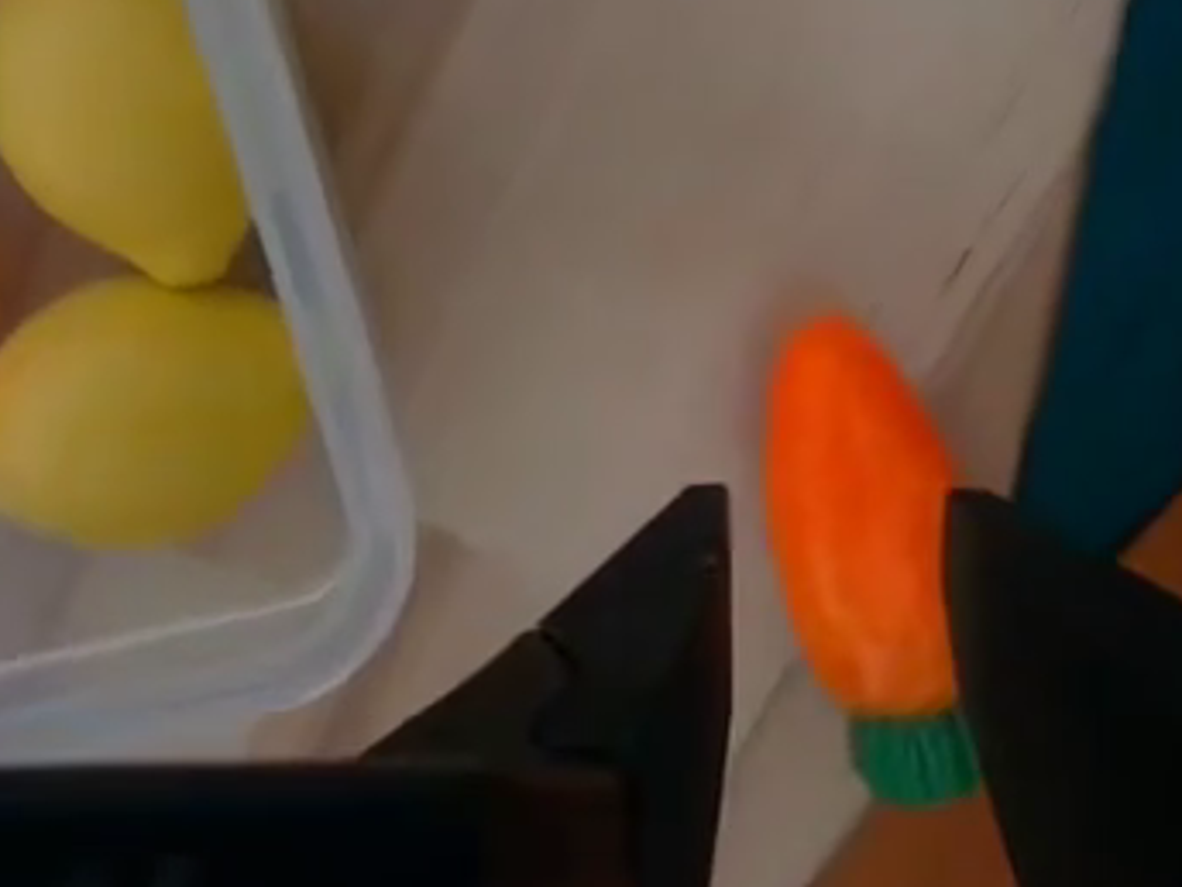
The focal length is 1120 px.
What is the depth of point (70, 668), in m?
0.22
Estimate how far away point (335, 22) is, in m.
0.19
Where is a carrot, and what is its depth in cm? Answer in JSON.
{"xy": [860, 551], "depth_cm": 19.0}
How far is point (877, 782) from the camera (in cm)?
20.8
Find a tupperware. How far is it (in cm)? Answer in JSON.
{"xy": [307, 379], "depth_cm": 17.3}
